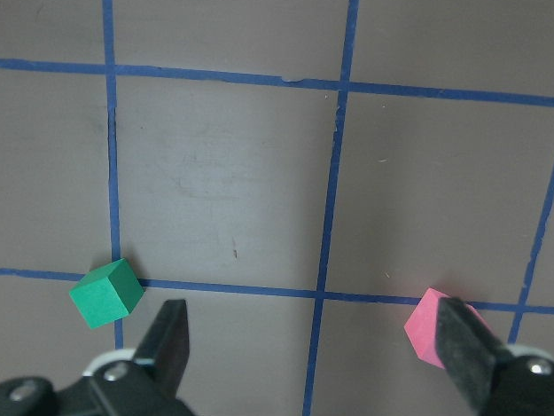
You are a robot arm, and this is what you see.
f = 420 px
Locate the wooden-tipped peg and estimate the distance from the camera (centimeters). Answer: I can't find the wooden-tipped peg in this picture.
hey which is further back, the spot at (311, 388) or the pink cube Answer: The spot at (311, 388)
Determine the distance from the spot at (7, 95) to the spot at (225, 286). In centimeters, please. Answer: Around 30.7cm
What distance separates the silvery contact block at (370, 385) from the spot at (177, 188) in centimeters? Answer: I don't see any silvery contact block in this image.
